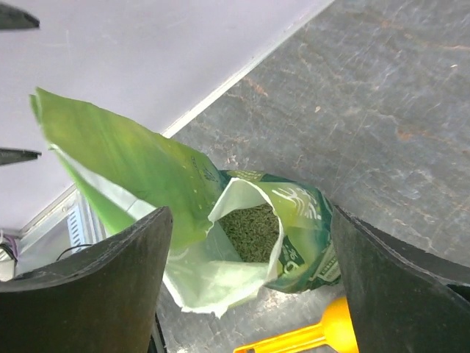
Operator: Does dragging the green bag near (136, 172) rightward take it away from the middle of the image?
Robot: no
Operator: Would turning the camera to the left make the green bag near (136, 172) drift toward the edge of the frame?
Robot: no
